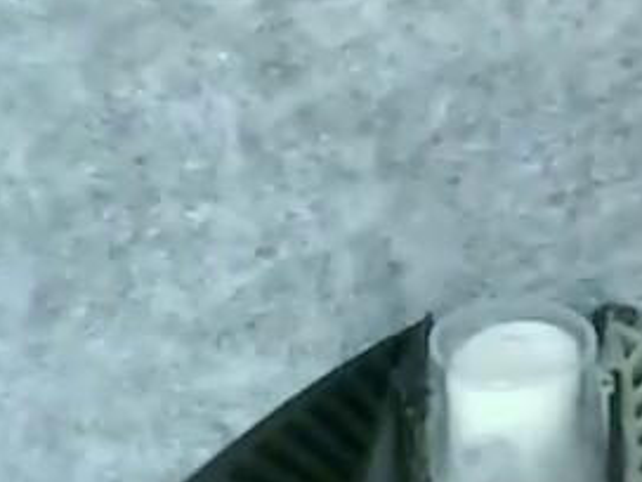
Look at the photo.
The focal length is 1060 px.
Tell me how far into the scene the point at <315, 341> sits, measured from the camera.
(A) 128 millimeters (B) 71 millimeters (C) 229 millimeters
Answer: A
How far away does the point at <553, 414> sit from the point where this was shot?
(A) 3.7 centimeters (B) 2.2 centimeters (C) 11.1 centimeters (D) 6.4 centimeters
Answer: C
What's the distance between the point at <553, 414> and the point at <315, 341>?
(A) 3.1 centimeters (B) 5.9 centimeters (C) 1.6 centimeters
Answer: A
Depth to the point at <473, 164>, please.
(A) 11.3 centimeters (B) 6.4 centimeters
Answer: A
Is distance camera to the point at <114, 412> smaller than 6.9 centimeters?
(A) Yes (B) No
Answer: B
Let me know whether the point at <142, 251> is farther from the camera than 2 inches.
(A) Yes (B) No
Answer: A
